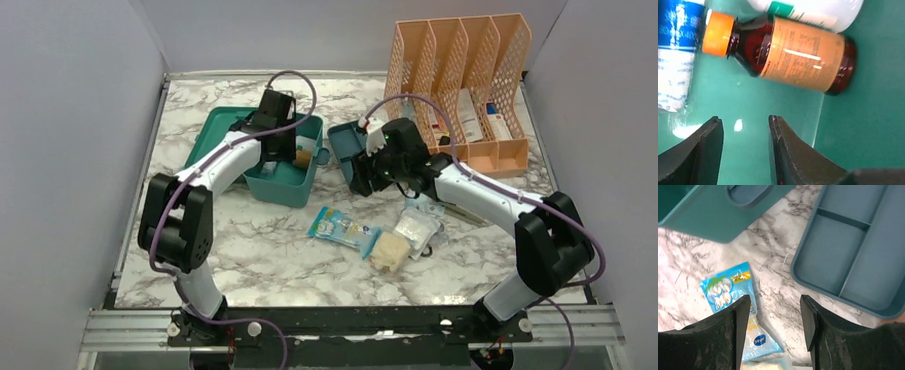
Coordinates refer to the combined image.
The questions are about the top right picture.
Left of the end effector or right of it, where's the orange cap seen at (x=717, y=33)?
left

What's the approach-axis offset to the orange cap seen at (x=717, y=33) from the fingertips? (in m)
approx. 0.060 m

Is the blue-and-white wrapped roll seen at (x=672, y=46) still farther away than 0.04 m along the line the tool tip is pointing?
yes

